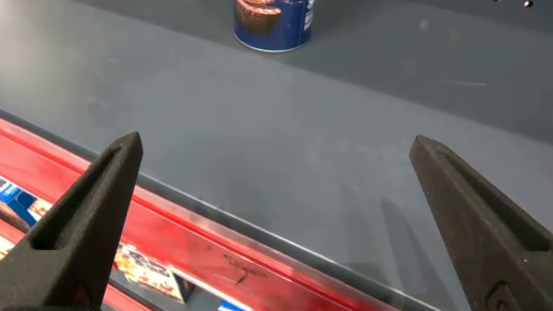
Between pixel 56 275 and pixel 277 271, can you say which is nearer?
pixel 56 275

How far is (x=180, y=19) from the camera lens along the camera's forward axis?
293mm

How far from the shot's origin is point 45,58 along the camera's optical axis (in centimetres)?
25.1

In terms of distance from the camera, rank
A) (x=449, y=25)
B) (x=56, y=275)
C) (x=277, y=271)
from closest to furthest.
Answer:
(x=56, y=275)
(x=277, y=271)
(x=449, y=25)

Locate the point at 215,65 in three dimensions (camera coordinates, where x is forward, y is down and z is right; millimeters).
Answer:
(259, -67, -46)

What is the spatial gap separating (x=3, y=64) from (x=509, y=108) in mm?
363

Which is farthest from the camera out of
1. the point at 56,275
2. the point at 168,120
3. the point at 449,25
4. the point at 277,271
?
the point at 449,25

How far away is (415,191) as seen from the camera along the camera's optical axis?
0.203m

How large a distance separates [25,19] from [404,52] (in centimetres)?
31.5

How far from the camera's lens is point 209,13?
302mm

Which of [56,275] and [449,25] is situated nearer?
[56,275]

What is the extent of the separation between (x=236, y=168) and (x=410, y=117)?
12.2cm

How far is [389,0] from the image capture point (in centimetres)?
33.0

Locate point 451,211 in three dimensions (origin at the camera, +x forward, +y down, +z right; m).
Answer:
(0.102, 0.016, 0.049)

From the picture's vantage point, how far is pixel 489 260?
3.39 inches

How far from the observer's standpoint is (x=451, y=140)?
22.9cm

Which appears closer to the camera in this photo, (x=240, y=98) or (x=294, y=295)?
(x=294, y=295)

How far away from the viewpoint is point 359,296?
16.4cm

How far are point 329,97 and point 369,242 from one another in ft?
0.349

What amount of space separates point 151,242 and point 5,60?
0.188 m

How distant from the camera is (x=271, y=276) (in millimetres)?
169

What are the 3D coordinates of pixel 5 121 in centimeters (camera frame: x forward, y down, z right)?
(21.5, -2.2, -17.6)

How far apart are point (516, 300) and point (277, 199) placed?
0.126 meters
